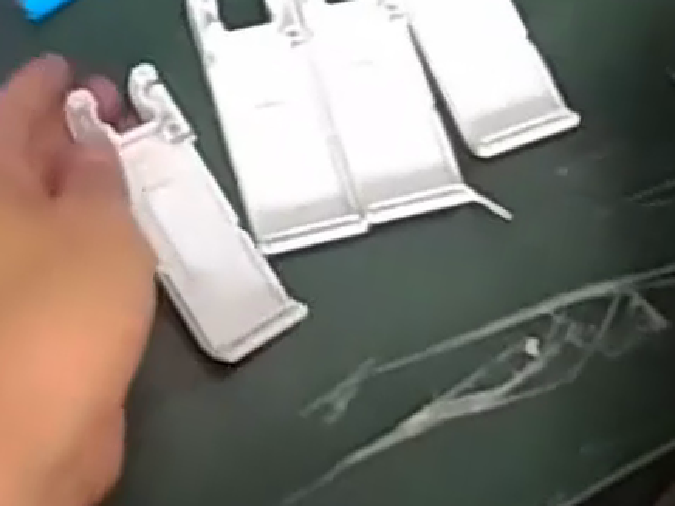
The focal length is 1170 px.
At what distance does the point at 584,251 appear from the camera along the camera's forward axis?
436 millimetres

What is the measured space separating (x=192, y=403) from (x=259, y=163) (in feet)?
0.291

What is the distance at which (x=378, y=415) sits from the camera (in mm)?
414

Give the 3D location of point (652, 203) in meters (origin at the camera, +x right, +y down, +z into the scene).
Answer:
(0.112, -0.019, 0.447)

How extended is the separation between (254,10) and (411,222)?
0.098 m

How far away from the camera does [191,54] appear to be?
0.428 m

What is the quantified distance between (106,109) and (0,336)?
0.132m

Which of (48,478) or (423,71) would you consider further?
(423,71)

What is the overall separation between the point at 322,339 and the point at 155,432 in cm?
6.6

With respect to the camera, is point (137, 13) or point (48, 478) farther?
point (137, 13)

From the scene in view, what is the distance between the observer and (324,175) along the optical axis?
426mm

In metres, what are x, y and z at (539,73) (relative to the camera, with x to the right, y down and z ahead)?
(0.074, -0.067, 0.448)

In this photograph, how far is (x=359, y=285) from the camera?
41.8 cm

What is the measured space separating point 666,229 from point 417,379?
108 millimetres

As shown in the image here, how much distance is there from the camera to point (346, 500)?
412 mm

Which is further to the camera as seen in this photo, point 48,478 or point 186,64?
point 186,64

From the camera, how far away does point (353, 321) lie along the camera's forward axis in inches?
16.42

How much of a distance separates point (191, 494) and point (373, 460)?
6.3 centimetres

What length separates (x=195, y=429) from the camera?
1.330ft

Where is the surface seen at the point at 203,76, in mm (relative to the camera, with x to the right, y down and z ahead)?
(-49, -65, 426)

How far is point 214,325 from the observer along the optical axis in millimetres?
392
